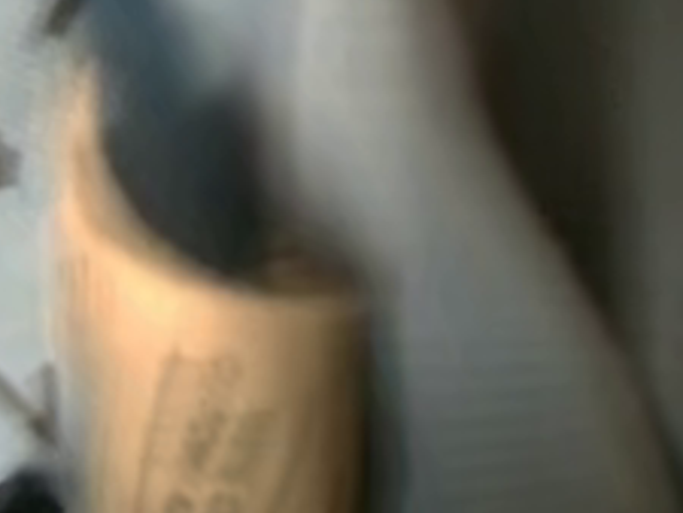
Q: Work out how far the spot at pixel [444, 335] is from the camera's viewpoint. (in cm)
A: 7.3 centimeters.
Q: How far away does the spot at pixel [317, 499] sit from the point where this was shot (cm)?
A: 7.4 centimeters.
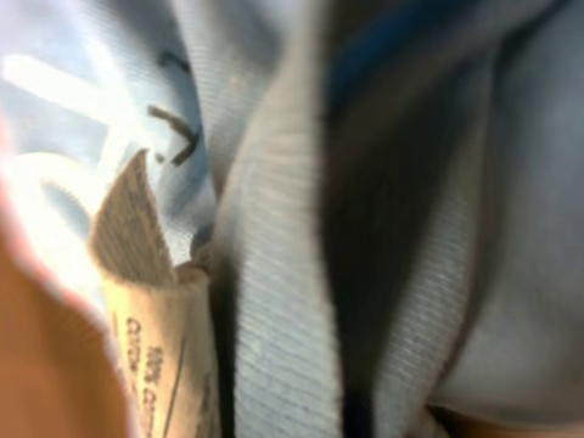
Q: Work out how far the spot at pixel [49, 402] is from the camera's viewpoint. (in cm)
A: 50.6 centimeters.
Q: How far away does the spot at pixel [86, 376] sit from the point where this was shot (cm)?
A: 33.3 centimeters.
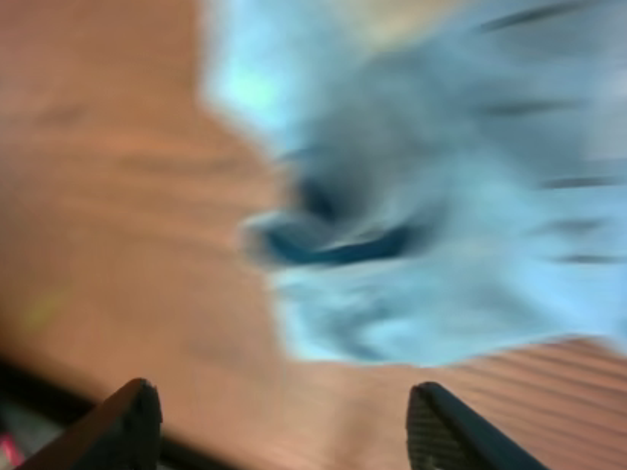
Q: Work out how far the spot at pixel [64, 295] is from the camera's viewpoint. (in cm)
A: 26.9 centimeters.
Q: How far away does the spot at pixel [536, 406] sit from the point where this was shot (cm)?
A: 20.4 centimeters.
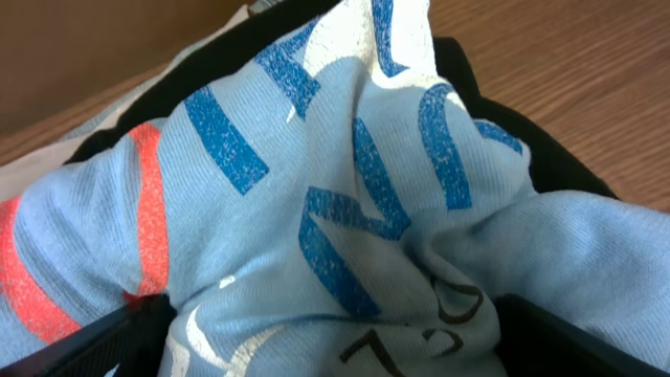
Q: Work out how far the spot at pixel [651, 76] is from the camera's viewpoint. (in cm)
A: 22.3 centimeters.
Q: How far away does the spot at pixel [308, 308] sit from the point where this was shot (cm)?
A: 8.0 centimeters.
